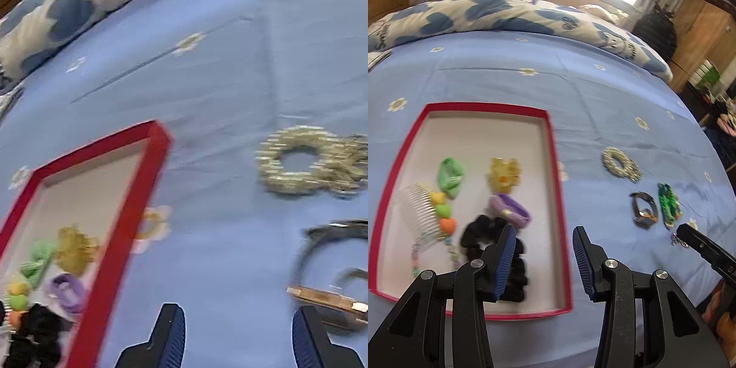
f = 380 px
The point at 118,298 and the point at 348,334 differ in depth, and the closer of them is the point at 348,334.
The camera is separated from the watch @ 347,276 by 17.9 centimeters.
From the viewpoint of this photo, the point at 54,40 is 90.8 centimeters away.
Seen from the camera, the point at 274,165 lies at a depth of 25.1 centimeters.
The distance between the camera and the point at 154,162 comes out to 33.1 centimeters.
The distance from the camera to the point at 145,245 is 28.4 centimeters.
